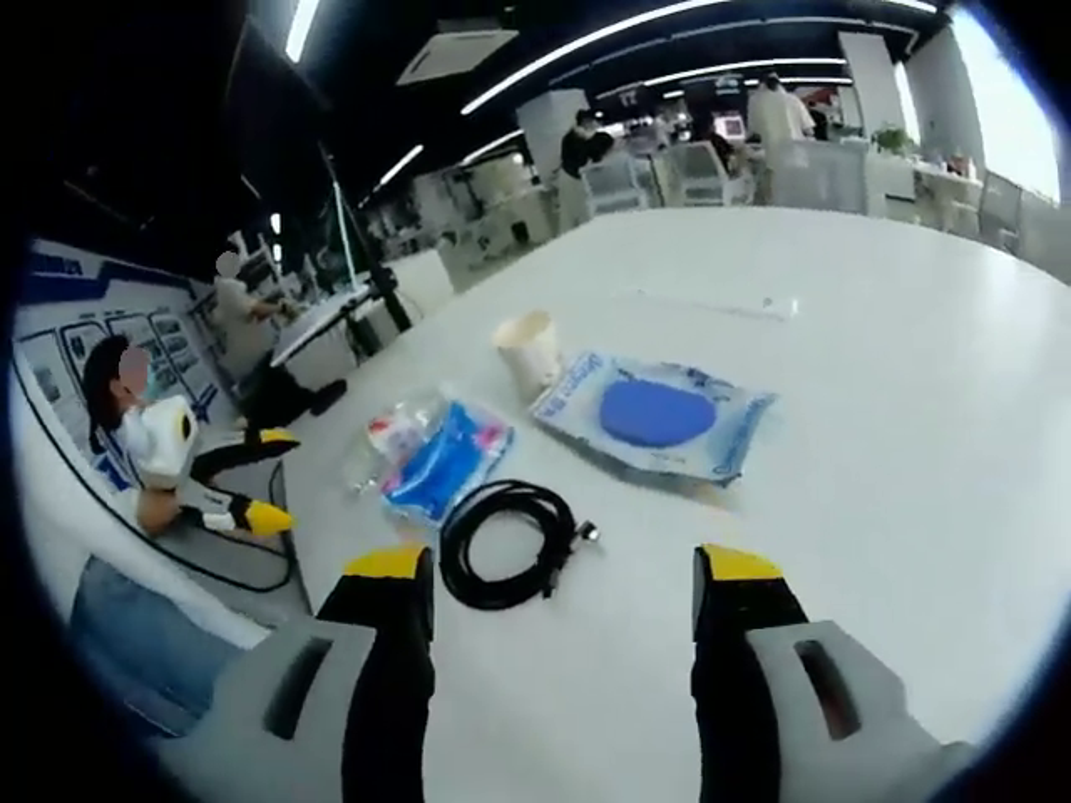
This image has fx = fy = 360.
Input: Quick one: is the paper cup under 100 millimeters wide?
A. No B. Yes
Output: B
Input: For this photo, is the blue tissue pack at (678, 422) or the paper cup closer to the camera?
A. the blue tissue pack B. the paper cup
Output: A
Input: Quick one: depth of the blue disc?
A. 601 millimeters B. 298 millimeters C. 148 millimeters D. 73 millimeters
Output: B
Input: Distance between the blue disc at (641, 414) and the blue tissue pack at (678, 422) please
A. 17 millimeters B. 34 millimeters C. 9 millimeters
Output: B
